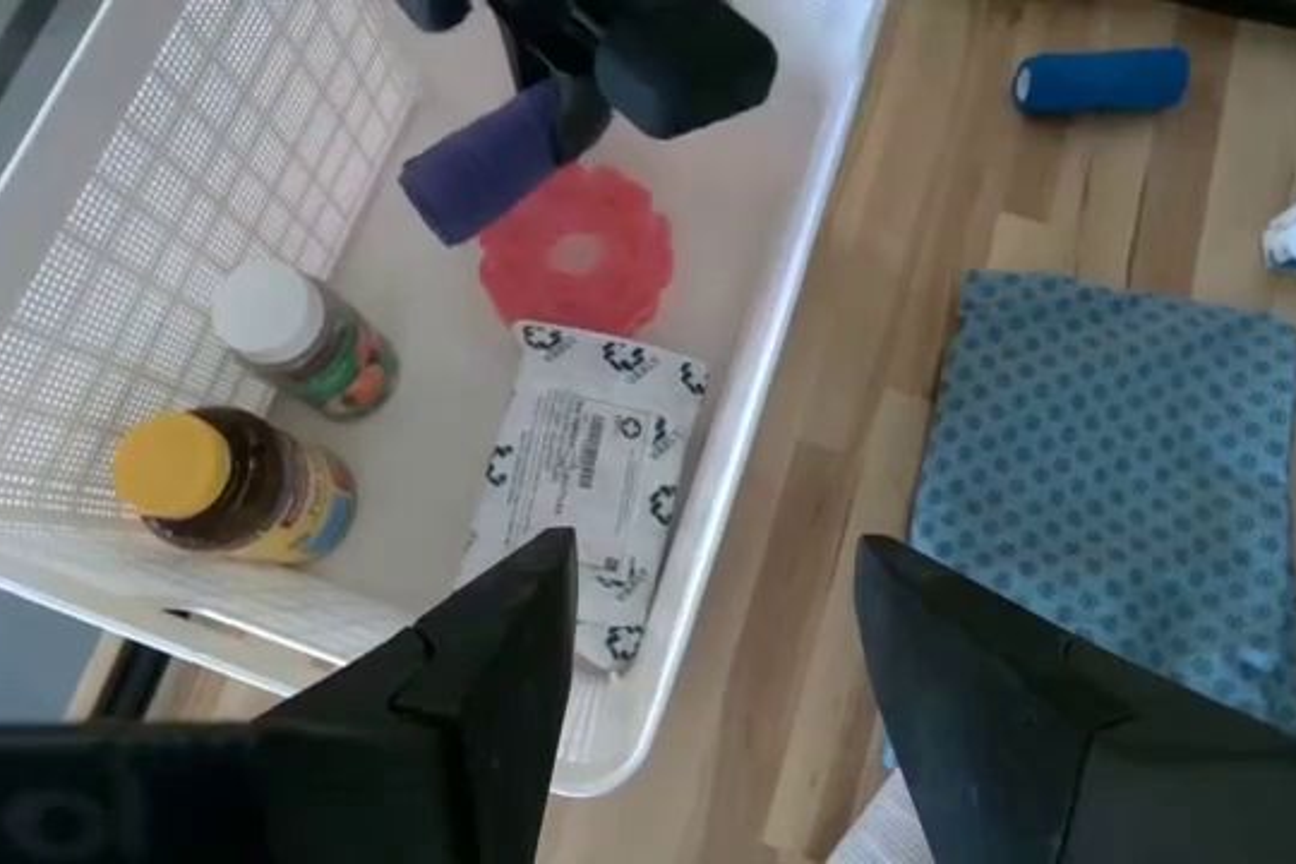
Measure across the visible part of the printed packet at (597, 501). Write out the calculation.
Actual size ~ 10.7 cm
Opposite edges: (485, 476), (674, 519)
Size in the image = sqrt((674 - 485)**2 + (519 - 476)**2) = 194 px
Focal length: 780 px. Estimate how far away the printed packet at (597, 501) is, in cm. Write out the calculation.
Distance = focal length * actual size / size in the image = 780 * 10.7 / 194 = 43.0 cm
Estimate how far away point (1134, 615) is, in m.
0.414
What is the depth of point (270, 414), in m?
0.473
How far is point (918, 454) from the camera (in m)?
0.481
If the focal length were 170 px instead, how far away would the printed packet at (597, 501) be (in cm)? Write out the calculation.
Distance = focal length * actual size / size in the image = 170 * 10.7 / 194 = 9.4 cm
